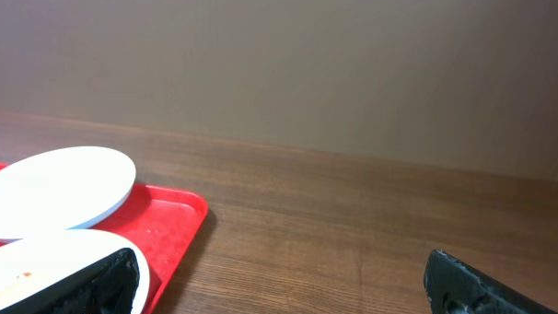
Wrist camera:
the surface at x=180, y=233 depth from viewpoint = 37 centimetres
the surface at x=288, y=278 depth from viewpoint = 32 centimetres
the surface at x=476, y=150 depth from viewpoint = 58 centimetres
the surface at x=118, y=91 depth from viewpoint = 63 centimetres
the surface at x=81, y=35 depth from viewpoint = 58 centimetres
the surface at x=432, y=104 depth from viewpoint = 55 centimetres
